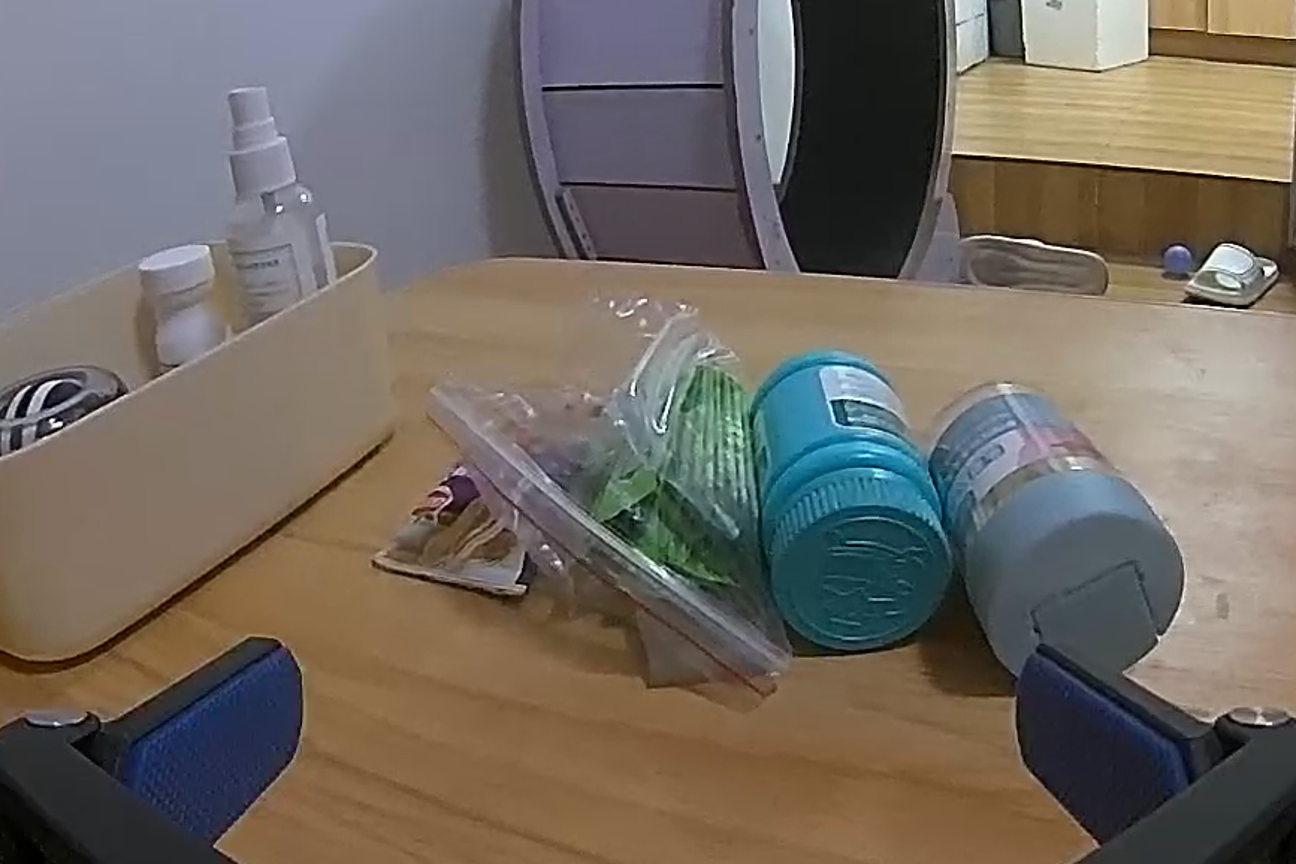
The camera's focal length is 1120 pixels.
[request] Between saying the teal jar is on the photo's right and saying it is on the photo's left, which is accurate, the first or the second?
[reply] the first
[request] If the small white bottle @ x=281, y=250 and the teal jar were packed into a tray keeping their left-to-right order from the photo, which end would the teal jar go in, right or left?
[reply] right
